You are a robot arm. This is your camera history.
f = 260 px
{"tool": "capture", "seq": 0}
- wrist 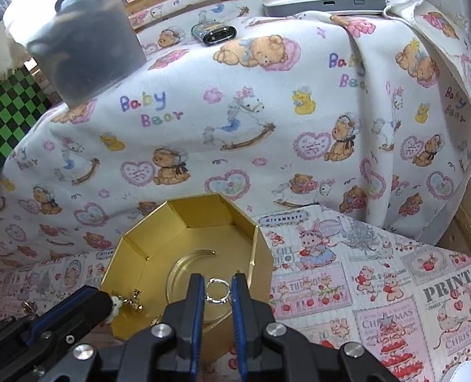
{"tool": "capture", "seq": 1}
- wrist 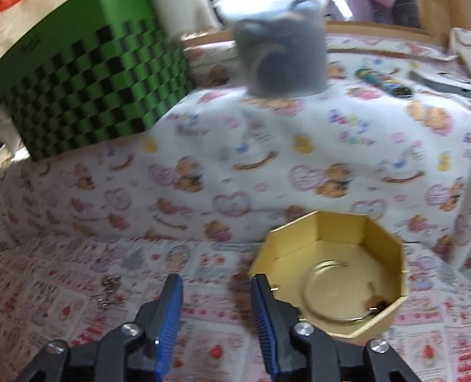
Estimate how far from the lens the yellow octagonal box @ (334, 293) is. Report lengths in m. 0.191m
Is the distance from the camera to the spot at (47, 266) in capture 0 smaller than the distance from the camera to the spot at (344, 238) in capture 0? No
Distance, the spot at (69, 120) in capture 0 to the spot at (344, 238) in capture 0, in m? 0.225m
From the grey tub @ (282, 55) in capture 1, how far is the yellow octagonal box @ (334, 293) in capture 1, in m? 0.195m
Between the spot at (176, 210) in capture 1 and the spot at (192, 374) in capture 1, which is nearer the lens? The spot at (192, 374) in capture 1
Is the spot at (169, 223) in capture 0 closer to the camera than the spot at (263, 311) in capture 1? No
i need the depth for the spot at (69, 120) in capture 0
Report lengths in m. 0.147m
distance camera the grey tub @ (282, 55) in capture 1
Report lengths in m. 0.175m
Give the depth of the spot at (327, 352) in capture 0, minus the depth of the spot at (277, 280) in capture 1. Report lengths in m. -0.149m
